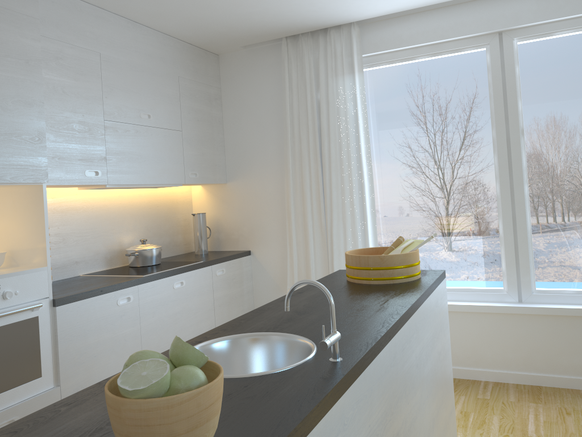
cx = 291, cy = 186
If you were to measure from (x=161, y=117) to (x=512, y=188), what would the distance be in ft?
8.55

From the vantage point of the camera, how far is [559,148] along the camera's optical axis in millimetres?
3445

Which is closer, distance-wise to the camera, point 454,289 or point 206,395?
point 206,395

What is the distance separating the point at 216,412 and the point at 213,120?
3.68 m

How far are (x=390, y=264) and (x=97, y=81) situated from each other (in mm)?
2157

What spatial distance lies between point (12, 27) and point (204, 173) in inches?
77.0

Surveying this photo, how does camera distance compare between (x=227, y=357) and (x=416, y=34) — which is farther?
(x=416, y=34)

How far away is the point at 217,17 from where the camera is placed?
3583mm

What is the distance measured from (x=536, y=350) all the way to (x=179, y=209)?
3.01m

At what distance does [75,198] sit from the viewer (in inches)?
136

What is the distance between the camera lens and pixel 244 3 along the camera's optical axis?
3367mm

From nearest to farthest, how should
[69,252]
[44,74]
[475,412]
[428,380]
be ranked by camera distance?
1. [428,380]
2. [44,74]
3. [475,412]
4. [69,252]

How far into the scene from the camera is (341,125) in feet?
12.9

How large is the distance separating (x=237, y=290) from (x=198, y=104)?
1.57 metres

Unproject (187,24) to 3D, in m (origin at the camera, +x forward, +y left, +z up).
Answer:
(3.68, 0.75, 1.19)

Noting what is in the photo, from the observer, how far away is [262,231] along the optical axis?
4.34 metres

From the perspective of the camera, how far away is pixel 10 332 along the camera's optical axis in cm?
238

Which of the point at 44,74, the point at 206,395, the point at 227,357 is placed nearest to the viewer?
the point at 206,395

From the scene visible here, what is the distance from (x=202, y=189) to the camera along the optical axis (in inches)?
181

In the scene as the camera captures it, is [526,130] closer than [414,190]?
Yes

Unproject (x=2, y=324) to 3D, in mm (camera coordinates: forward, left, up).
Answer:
(2346, 1345, -642)

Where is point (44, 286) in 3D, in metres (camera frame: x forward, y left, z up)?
(2.56, 1.26, -0.51)

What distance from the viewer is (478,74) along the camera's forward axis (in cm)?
366
